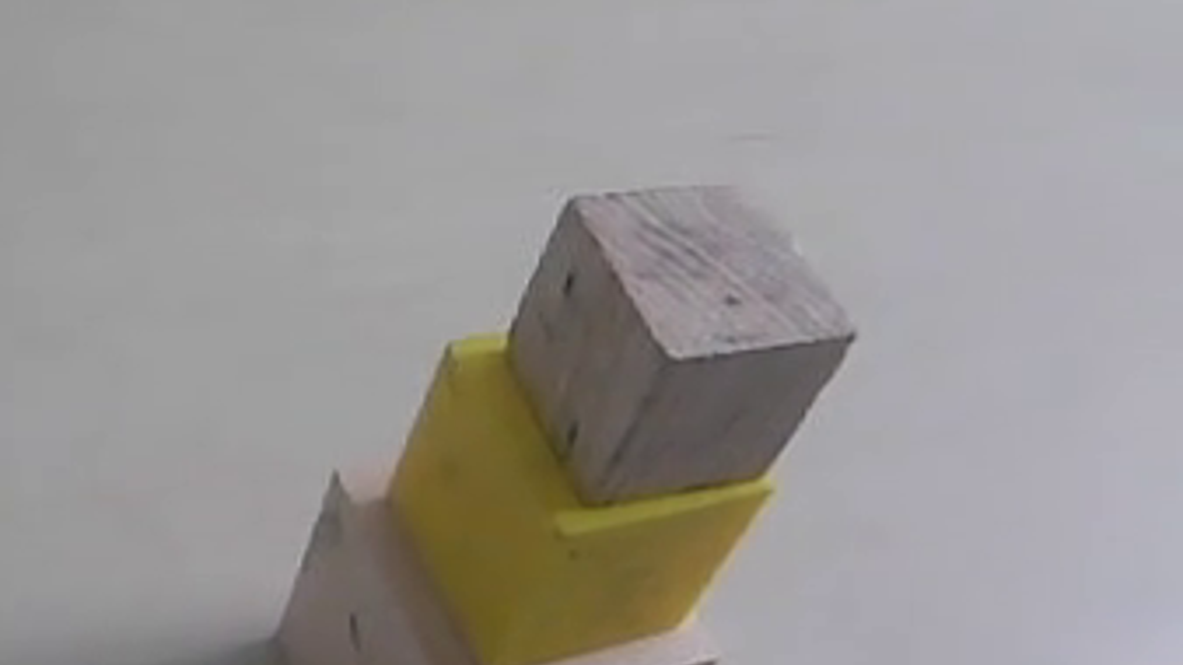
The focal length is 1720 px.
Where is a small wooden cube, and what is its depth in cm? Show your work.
Location: (680, 337)
Endpoints: (513, 363), (841, 309)
Apparent span = sqrt((841 - 513)^2 + (363 - 309)^2) = 332 px
Actual span ≈ 7.4 cm
Depth = focal length * actual span / apparent span = 1720 * 7.4 / 332 = 38.3 cm
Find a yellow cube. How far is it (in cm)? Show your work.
Location: (547, 575)
Endpoints: (405, 457), (692, 611)
Apparent span = sqrt((692 - 405)^2 + (611 - 457)^2) = 326 px
Actual span ≈ 8.2 cm
Depth = focal length * actual span / apparent span = 1720 * 8.2 / 326 = 43.3 cm
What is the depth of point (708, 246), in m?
0.374
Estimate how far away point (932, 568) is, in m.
0.597
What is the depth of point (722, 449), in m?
0.385
